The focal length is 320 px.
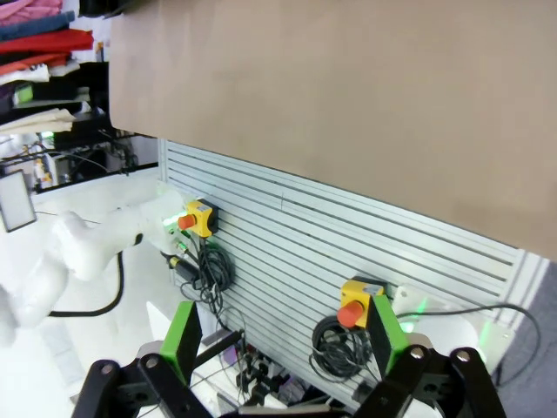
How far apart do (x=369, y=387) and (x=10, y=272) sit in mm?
1204

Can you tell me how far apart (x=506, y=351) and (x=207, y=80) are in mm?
732

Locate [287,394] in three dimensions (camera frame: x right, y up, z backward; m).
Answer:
(0.027, -0.522, -0.819)

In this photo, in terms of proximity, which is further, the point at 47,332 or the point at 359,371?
the point at 47,332

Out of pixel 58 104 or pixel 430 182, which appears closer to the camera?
pixel 430 182

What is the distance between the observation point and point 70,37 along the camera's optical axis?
1.313m

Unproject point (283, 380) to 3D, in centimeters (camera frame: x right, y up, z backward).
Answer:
(1.5, -48.8, -85.1)

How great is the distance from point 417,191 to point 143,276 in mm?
1229

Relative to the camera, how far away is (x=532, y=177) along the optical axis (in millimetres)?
258

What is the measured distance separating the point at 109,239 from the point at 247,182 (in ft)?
1.321

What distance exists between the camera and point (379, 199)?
0.391 m

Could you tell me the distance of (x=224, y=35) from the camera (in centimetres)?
47.7

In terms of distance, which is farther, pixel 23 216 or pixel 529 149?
pixel 23 216

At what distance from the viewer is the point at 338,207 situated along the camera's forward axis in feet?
1.957

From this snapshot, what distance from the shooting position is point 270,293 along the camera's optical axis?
31.67 inches

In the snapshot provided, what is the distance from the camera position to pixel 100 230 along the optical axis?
0.747 m

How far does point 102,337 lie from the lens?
1178 millimetres

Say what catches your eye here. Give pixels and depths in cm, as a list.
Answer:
- slatted panel [349, 260]: 61.3 cm
